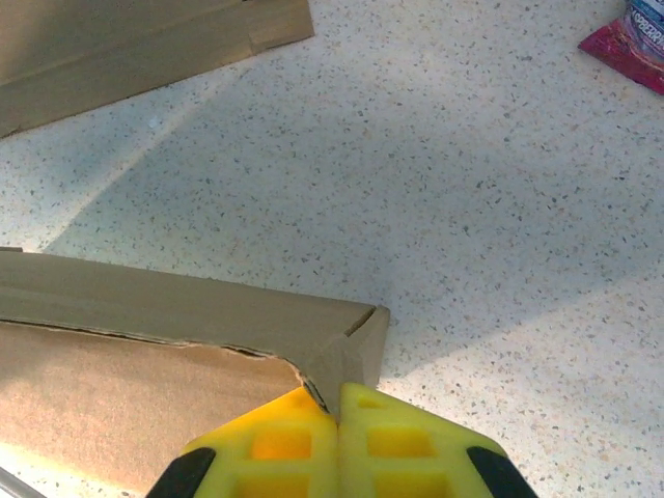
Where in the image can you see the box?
(208, 322)

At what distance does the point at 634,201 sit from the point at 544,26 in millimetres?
136

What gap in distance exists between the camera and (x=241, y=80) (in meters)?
0.314

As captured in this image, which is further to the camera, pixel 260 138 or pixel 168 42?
pixel 168 42

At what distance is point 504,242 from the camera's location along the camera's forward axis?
0.263 meters

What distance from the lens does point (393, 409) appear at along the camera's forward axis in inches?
2.98

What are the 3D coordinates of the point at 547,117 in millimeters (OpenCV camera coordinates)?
(144, -91, 271)

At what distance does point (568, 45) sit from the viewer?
10.86 inches

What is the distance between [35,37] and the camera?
1.141 ft

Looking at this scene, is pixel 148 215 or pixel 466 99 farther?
pixel 148 215

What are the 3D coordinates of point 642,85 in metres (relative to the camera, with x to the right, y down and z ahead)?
(0.203, -0.110, 0.264)

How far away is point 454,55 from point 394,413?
284 mm

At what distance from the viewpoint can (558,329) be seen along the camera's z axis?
0.817 feet

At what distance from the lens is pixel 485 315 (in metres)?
0.257

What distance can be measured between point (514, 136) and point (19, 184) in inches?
15.31

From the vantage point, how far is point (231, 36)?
0.317 meters

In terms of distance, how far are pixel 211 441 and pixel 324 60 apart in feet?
0.974

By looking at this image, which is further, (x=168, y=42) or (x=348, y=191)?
(x=168, y=42)
